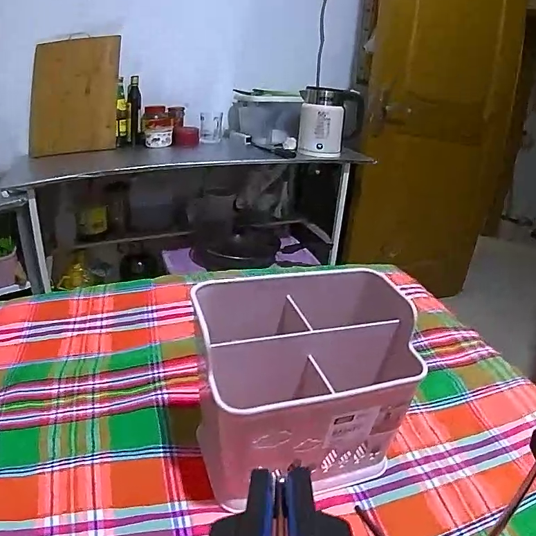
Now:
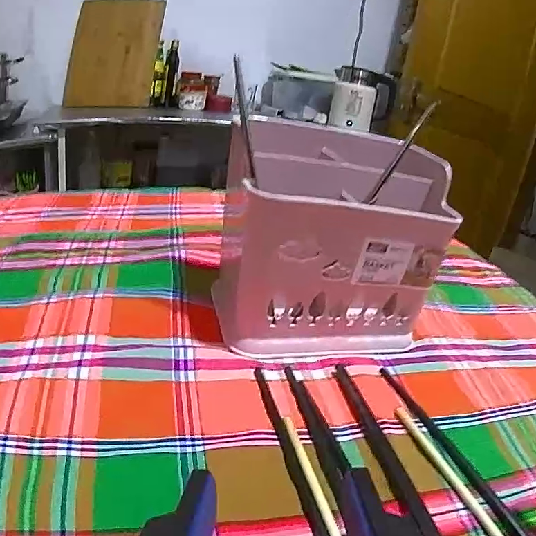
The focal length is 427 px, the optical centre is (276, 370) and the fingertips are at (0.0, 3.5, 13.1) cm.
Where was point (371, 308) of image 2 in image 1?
[344, 455]
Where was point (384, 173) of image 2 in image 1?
[347, 328]
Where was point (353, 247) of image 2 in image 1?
[321, 426]
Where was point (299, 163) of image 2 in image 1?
[259, 343]
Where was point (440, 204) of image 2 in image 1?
[408, 346]
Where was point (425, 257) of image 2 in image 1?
[392, 411]
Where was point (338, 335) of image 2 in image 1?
[316, 480]
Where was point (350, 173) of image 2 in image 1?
[312, 337]
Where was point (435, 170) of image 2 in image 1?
[401, 308]
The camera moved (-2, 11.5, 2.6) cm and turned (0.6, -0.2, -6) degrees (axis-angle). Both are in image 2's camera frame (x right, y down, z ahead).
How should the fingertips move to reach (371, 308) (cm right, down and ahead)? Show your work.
In image 1: (344, 455)
Lens distortion: small
Without the rotation = (344, 455) rotated by (-0.6, 0.2, 6) degrees = (336, 466)
Parallax in y = 466 − 308 = 158 px
Pixels from centre = 466 − 370 = 96 px
Depth = (focal length × move down − pixels from centre × move ahead) / parallax = (427 × 11.5 − 96 × 2.6) / 158 = (4910.5 − 249.6) / 158 = 4660.9 / 158 = 29.5 cm
Right of the camera ≈ 6.8 cm
Down from the camera ≈ -4.4 cm
Offset = (right, down, depth) − fingertips = (6.8, -4.4, 29.5) − (0.0, 3.5, 13.1) = (6.8, -7.9, 16.4) cm
Is that point where the fingertips would close? no
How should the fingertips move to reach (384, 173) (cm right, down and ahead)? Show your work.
In image 1: (347, 328)
Lens distortion: too large to triangulate
Estimated depth ≈ 26.4 cm
Right of the camera ≈ 7.5 cm
Down from the camera ≈ -13.5 cm
Offset = (right, down, depth) − fingertips = (7.5, -13.5, 26.4) − (0.0, 3.5, 13.1) = (7.5, -17.0, 13.3) cm
Is that point where the fingertips would close? no
